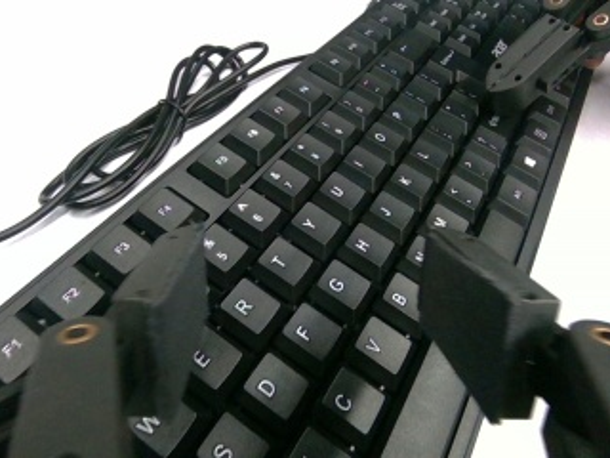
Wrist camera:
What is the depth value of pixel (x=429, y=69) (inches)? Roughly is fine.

approx. 8 inches

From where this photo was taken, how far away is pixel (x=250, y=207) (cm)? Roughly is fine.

approx. 14 centimetres

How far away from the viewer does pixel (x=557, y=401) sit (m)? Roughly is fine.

approx. 0.07 metres

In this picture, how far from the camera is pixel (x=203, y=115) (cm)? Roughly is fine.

approx. 19 centimetres

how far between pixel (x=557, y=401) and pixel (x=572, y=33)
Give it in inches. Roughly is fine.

approx. 7 inches

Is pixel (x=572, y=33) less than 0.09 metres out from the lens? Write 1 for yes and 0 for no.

0

